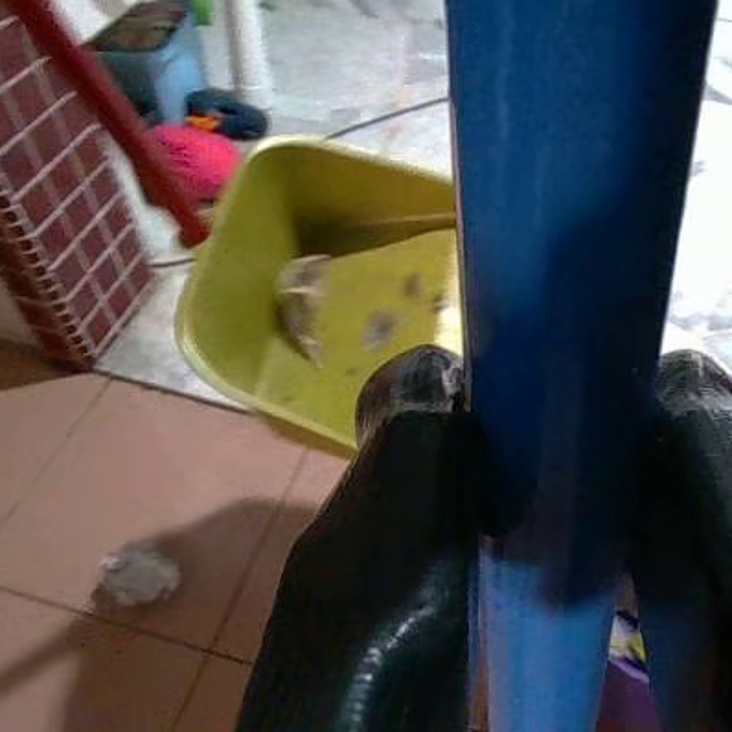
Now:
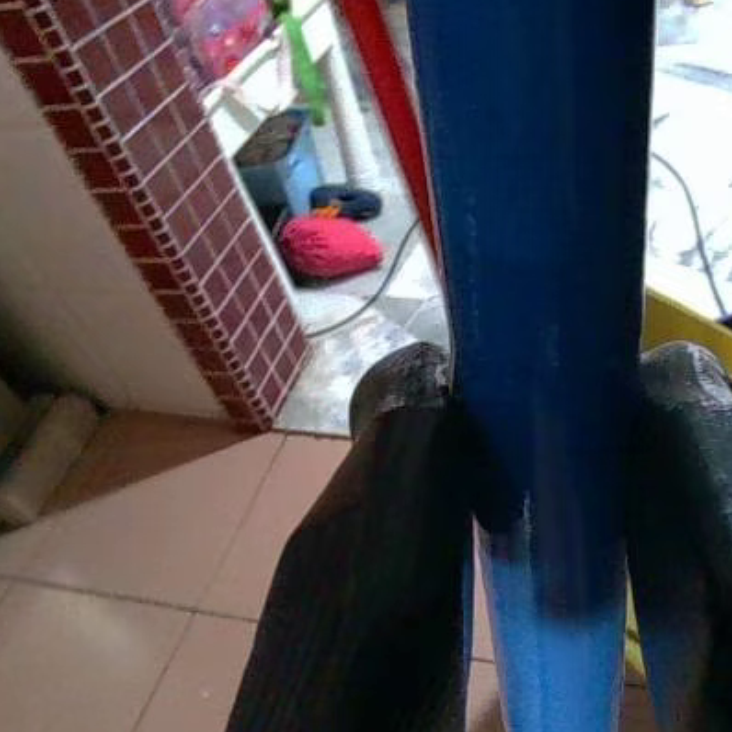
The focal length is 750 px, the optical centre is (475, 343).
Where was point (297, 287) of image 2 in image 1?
[149, 207]
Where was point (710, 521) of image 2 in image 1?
on the gripper
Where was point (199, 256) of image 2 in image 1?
[18, 164]
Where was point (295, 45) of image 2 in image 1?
out of view
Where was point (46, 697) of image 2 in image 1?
out of view
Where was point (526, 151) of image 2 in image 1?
moved
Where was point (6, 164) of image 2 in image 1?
out of view
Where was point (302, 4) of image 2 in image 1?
out of view
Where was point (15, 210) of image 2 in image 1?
out of view
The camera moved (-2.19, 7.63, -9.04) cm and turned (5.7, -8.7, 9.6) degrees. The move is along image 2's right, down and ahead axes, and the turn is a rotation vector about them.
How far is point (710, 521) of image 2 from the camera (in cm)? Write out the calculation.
In image 1: it moves with the camera, so can't triangulate
Depth by eye ≈ 6.6 cm
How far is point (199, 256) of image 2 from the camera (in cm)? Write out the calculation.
In image 1: (18, 164)
Lens distortion: small
With the camera's turn undone = (18, 164) rotated by (-5.7, 8.7, -9.6) degrees = (151, 314)
Parallax in y = 314 - 256 = 58 px
Pixels from centre = 314 - 343 = -29 px
Depth = (focal length · move down - pixels from centre · move ahead) / parallax = (750 · 7.63 - (-29) · (-9.04)) / 58 = (5722.5 - 262.16) / 58 = 5460.34 / 58 = 94.1 cm
